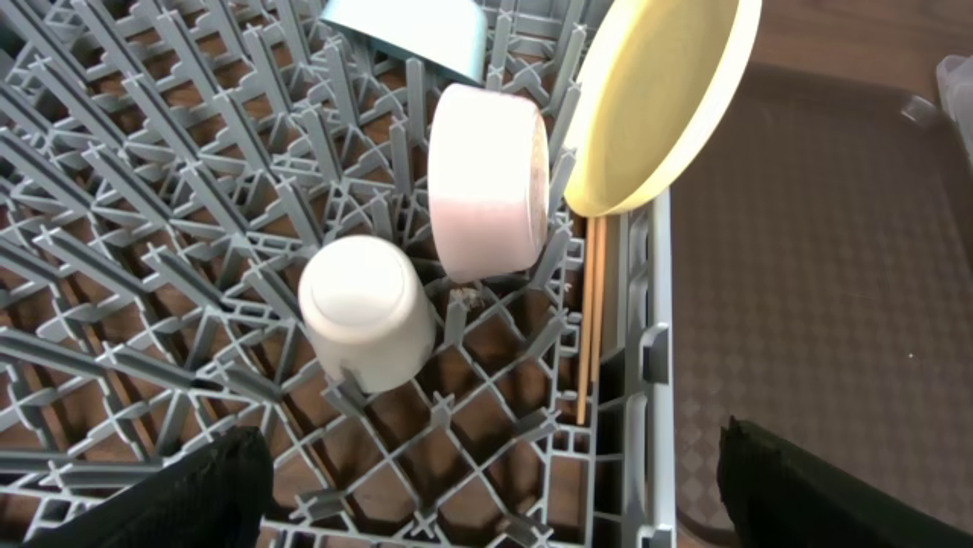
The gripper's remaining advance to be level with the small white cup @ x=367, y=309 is 13 centimeters.
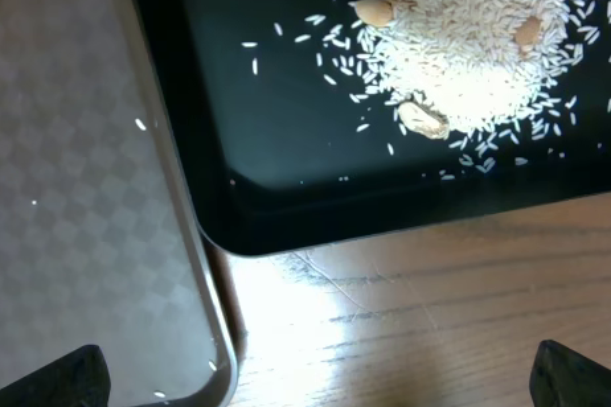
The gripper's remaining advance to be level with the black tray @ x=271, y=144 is 15 centimeters.
